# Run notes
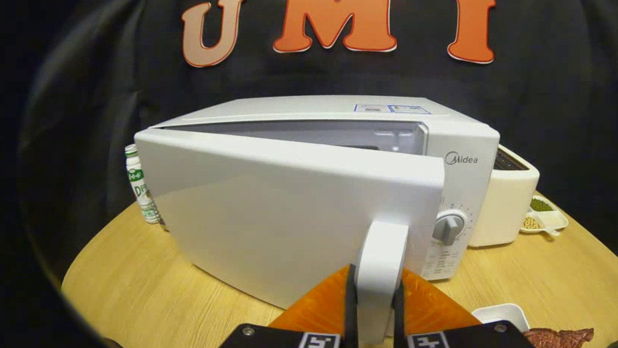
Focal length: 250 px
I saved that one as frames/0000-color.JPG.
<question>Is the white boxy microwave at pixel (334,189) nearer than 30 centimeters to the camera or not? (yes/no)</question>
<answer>Yes</answer>
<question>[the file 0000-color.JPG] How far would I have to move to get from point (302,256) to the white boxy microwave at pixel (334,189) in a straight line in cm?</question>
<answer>7.5 centimeters</answer>
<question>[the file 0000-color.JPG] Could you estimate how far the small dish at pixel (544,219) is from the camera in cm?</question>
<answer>31.7 centimeters</answer>
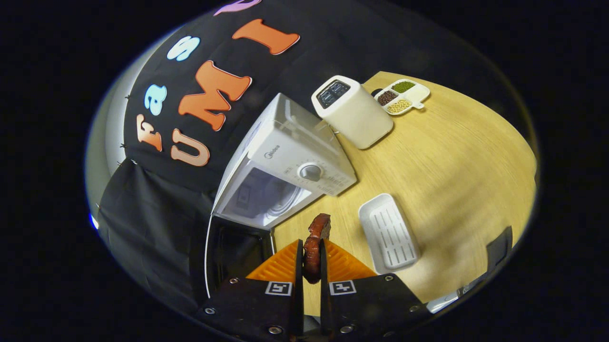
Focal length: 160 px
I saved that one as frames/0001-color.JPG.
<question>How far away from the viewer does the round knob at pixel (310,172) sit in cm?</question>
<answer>27.4 centimeters</answer>
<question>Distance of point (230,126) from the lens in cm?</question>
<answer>65.7 centimeters</answer>
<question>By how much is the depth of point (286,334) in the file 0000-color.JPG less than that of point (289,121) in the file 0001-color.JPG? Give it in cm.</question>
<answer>19.4 centimeters</answer>
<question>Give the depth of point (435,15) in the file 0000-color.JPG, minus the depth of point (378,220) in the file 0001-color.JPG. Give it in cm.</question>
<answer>18.2 centimeters</answer>
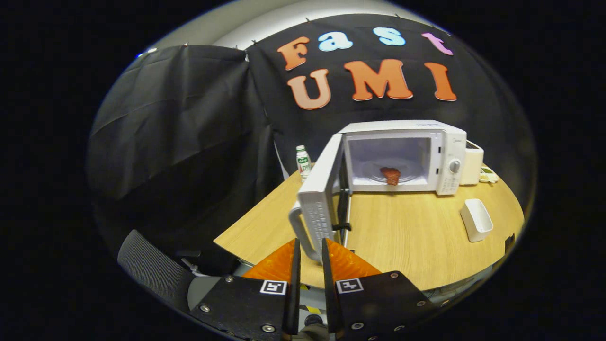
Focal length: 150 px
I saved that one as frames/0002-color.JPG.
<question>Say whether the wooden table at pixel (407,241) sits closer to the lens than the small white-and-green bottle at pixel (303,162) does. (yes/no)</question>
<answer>Yes</answer>
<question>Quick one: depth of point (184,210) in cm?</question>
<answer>60.2 centimeters</answer>
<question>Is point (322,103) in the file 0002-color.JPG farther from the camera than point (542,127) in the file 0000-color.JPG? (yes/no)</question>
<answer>Yes</answer>
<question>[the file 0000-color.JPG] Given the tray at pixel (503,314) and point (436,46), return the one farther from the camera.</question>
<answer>Point (436,46)</answer>
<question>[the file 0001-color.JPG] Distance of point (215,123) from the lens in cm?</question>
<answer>62.5 centimeters</answer>
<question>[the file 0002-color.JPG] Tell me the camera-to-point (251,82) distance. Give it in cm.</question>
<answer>85.5 centimeters</answer>
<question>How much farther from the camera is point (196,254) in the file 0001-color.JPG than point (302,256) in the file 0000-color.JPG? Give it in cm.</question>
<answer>52.6 centimeters</answer>
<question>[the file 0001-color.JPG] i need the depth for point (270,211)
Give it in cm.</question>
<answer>53.2 centimeters</answer>
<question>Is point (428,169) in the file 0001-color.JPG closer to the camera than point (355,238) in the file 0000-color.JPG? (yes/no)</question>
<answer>No</answer>
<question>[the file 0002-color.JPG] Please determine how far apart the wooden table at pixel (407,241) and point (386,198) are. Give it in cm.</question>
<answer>20.8 centimeters</answer>
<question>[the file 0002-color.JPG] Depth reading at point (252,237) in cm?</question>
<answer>43.6 centimeters</answer>
